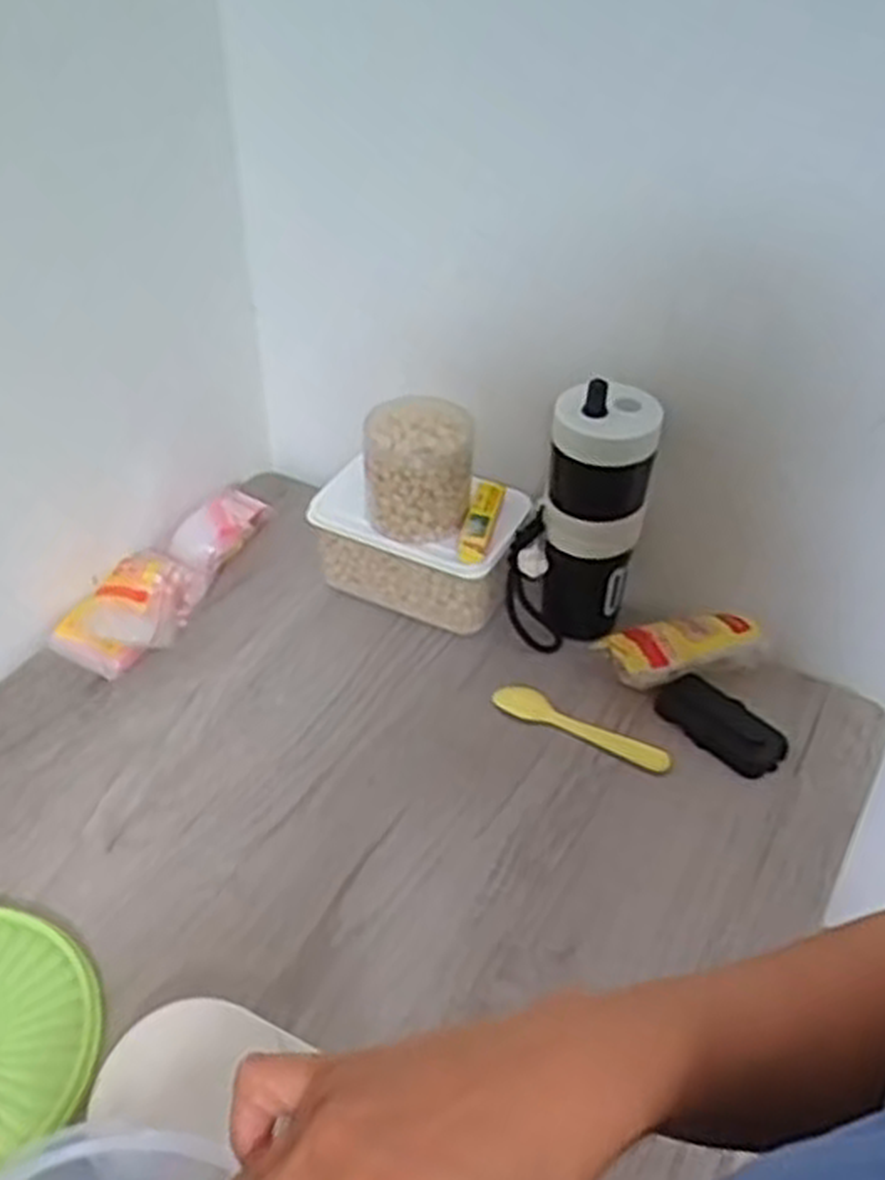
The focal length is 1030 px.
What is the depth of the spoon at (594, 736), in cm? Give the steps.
Edges: (494, 692), (671, 763)
Physical size across the line of sight ≈ 16.2 cm
Size in the image = √((671 - 494)² + (763 - 692)²) = 191 px
Depth = focal length × physical size / size in the image = 1030 × 16.2 / 191 = 87.4 cm
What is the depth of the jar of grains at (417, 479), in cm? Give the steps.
Edges: (417, 396), (417, 543)
Physical size across the line of sight ≈ 13.4 cm
Size in the image = 543 - 396 = 147 px
Depth = focal length × physical size / size in the image = 1030 × 13.4 / 147 = 93.9 cm
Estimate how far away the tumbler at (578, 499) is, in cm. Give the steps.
Edges: (618, 382), (545, 652)
Physical size across the line of sight ≈ 24.2 cm
Size in the image = √((618 - 545)² + (652 - 382)²) = 280 px
Depth = focal length × physical size / size in the image = 1030 × 24.2 / 280 = 89.0 cm
